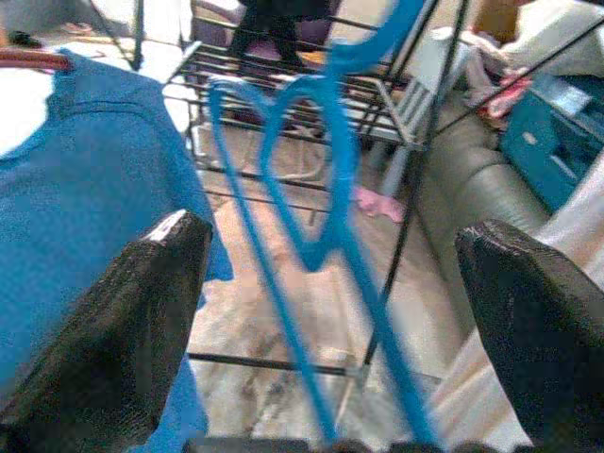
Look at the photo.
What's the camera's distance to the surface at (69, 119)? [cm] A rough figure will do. 26 centimetres.
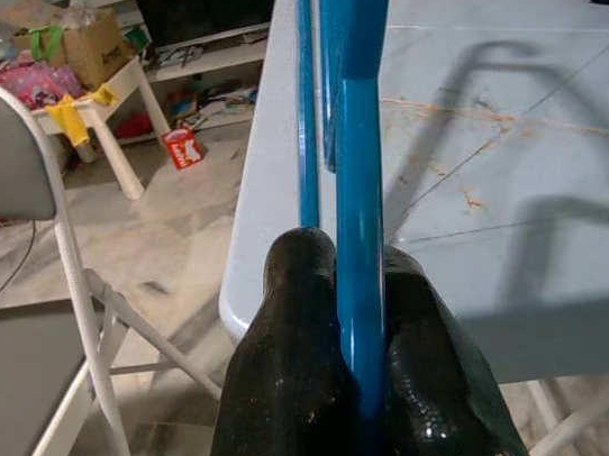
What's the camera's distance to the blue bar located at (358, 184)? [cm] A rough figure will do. 7 centimetres.
